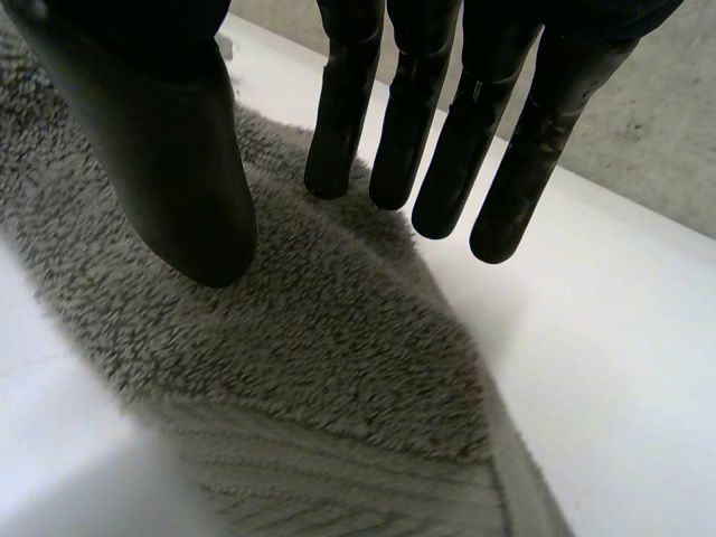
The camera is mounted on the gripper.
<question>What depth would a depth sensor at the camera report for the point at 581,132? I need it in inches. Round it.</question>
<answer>Its depth is about 22in.</answer>
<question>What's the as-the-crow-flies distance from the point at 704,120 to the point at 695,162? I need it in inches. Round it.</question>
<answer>The distance is about 2in.</answer>
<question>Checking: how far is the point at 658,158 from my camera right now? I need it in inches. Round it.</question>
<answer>20in or so.</answer>
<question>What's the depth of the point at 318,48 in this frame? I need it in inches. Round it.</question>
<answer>Maybe 28in.</answer>
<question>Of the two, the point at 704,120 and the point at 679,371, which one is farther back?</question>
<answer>The point at 704,120 is further.</answer>
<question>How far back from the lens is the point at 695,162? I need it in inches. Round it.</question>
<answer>20in, roughly.</answer>
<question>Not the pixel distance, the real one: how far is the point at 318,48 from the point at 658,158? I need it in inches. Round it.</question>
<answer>~20in</answer>
